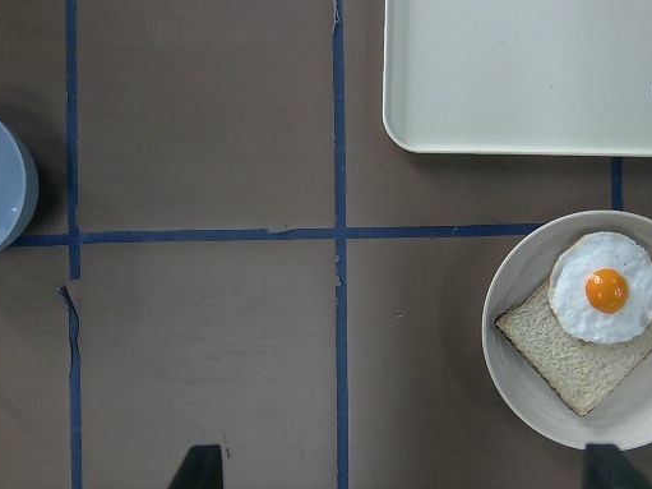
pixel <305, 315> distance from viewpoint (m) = 0.526
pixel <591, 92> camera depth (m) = 0.504
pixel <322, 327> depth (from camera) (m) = 0.524
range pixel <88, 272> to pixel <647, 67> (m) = 0.525
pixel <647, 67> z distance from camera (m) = 0.500
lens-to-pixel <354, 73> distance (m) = 0.523
